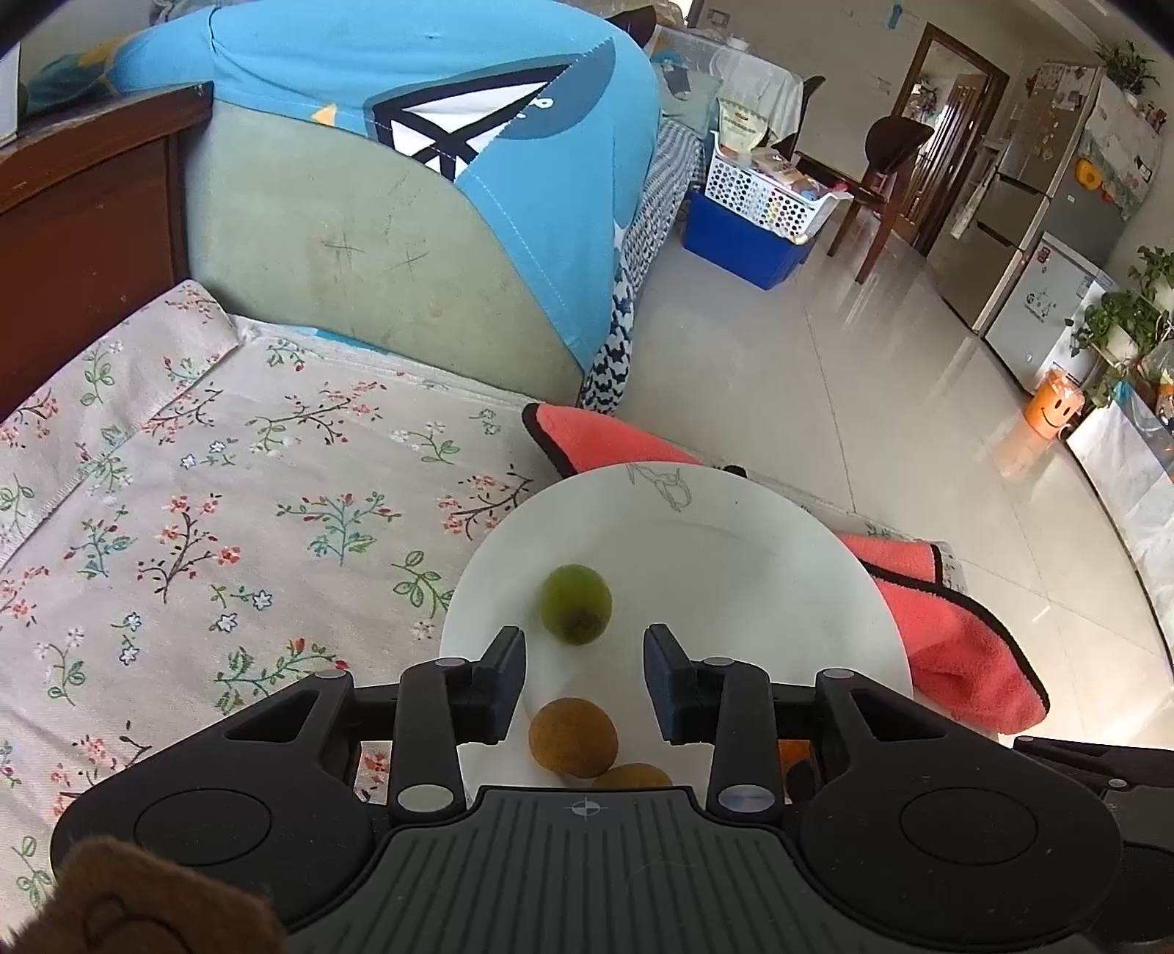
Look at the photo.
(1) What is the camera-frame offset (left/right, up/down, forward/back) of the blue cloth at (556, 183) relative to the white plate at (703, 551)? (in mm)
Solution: left: 70, up: 189 and back: 1
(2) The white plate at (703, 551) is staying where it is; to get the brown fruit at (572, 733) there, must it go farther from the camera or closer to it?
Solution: farther
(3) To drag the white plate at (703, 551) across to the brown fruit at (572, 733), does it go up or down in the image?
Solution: down
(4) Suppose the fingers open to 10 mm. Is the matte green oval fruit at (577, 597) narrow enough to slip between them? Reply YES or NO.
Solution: NO
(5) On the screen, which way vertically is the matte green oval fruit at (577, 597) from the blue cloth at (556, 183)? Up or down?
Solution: down
